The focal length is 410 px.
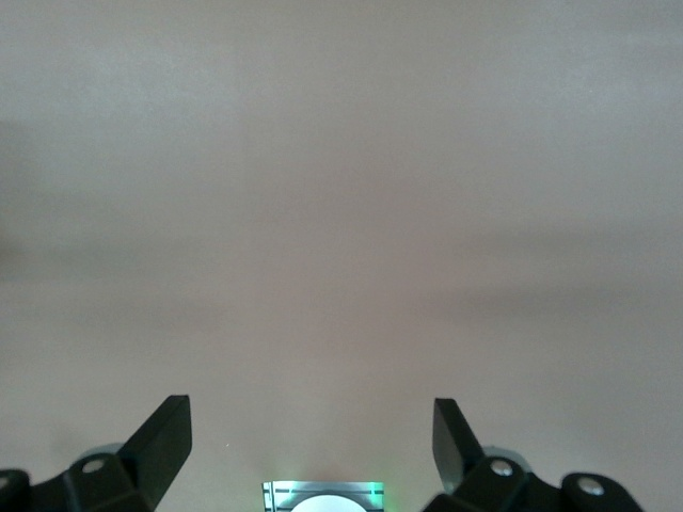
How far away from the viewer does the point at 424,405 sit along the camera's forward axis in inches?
24.12

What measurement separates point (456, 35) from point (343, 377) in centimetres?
47.0

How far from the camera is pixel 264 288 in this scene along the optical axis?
56.9 centimetres

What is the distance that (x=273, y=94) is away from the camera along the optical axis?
501 mm

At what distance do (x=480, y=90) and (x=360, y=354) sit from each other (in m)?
0.38

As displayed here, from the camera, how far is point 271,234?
0.55m

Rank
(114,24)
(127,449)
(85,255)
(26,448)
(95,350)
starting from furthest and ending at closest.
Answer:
(26,448)
(95,350)
(85,255)
(114,24)
(127,449)

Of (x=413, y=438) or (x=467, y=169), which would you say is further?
(x=413, y=438)

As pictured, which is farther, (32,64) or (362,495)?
(362,495)

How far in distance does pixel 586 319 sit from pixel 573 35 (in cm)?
36.3

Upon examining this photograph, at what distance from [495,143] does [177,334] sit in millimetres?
503

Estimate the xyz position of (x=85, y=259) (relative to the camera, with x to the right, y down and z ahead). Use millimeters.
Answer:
(-356, 3, 564)

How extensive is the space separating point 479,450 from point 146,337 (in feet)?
1.90

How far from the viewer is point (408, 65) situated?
48.8 centimetres

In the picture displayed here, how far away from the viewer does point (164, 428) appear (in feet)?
0.42

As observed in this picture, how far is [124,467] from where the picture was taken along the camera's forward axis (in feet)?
0.36

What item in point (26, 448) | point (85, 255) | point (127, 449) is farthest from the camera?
point (26, 448)

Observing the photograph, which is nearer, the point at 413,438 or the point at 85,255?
the point at 85,255

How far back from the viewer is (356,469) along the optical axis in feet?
2.12

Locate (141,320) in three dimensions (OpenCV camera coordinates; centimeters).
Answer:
(-29.0, 9.0, 58.8)

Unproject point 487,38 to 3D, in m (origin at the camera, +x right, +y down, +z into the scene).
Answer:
(0.167, -0.255, 0.477)

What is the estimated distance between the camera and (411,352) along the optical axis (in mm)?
589

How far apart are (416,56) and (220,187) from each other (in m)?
0.29
